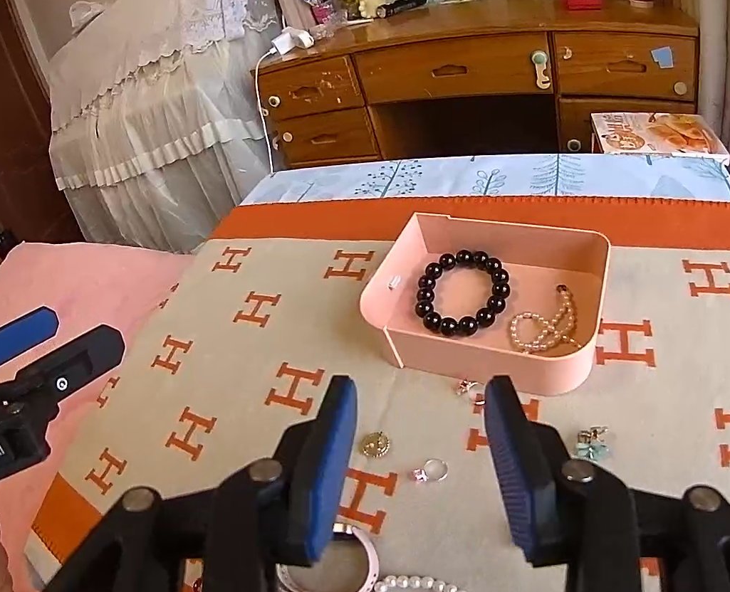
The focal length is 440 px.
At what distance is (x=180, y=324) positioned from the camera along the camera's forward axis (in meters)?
0.471

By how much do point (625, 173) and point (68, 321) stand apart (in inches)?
43.51

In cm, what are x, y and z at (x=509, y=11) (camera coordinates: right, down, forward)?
(35.0, -73.0, 89.5)

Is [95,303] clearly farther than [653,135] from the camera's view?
Yes

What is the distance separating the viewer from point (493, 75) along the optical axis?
873 millimetres

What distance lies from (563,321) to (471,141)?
116.4 cm

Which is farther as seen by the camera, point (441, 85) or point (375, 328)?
point (441, 85)

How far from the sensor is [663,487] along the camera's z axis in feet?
0.659

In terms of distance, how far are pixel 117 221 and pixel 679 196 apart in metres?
2.053

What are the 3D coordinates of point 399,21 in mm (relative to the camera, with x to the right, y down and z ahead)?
(77, -782, 1068)

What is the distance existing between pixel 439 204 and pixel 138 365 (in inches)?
15.25

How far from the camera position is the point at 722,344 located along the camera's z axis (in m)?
0.242

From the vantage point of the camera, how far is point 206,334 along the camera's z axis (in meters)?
0.444

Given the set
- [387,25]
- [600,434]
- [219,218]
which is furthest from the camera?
[219,218]

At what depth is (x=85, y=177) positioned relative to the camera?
1.748 metres

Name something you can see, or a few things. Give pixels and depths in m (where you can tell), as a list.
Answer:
- ring (434,471)
- gold pendant (376,444): 0.292 m
- small pearl strand (543,329)
- watch (340,571): 0.238 m
- black bead bracelet (463,293)
- teal earring (593,442): 0.228 m

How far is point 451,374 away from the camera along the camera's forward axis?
1.024 ft

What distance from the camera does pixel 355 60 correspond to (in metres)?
0.993
